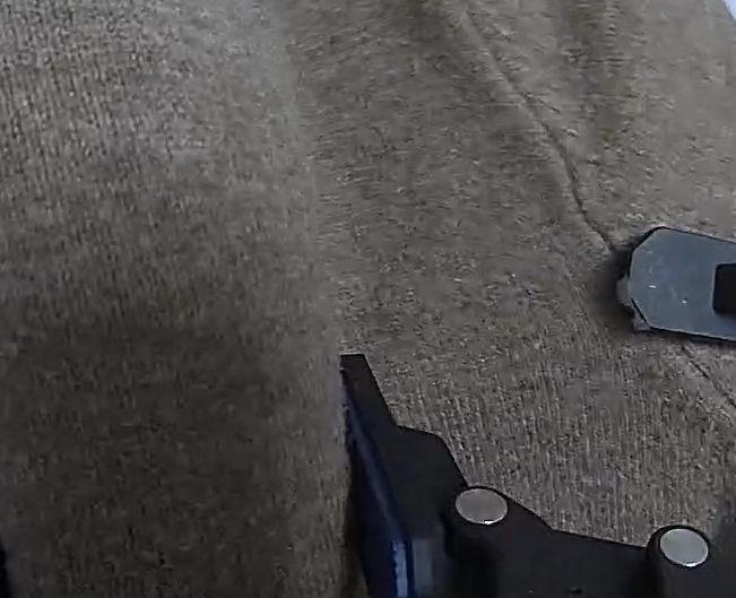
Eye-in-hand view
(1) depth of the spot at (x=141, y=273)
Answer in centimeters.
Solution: 7.6 cm from the camera.
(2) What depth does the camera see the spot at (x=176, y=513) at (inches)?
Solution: Looks like 3.0 in.
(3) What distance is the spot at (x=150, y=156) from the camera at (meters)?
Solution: The depth is 0.078 m.
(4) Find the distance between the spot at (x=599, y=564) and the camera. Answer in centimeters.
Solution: I'd say 8.2 cm.
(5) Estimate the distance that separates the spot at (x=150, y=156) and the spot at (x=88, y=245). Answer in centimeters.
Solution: They're about 1.3 cm apart.
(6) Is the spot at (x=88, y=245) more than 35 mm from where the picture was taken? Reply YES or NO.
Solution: YES
